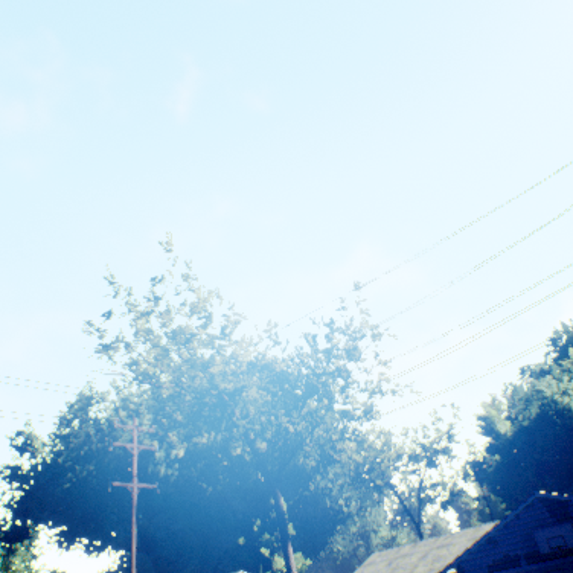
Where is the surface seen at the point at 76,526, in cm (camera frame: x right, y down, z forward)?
(-2548, 2987, 6014)

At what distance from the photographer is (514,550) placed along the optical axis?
21.0 metres

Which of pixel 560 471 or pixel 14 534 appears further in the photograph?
pixel 14 534

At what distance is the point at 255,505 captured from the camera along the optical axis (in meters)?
61.0

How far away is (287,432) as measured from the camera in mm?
37773

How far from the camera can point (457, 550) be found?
28237mm

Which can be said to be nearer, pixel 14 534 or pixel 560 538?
pixel 560 538

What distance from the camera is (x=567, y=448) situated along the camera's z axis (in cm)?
4662

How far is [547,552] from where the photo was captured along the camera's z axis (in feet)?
65.0

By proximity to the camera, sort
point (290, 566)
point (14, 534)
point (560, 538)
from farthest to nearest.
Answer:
point (14, 534) > point (290, 566) > point (560, 538)

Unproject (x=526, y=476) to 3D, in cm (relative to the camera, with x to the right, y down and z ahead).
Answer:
(2701, 2156, 5200)

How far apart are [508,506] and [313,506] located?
1082 inches

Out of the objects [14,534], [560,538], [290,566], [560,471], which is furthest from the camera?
[14,534]

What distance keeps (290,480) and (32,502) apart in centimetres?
3597

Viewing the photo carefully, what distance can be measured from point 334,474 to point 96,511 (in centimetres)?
3049

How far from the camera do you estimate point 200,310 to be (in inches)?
1295

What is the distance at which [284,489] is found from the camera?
2578 inches

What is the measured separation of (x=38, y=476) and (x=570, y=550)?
72.2m

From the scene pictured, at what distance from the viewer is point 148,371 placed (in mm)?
36298

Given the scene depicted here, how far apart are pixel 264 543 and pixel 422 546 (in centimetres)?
3051

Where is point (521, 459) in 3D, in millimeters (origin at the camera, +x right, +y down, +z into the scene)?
(27035, 20075, 53174)

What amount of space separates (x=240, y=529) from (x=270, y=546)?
4.54 meters
